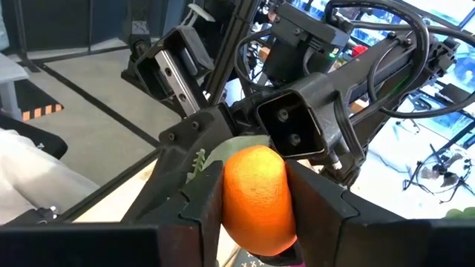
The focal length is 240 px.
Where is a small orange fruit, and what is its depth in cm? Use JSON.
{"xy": [254, 196], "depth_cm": 8.7}
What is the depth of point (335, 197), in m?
0.070
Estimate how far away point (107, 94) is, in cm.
197.6
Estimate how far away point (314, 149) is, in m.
0.157
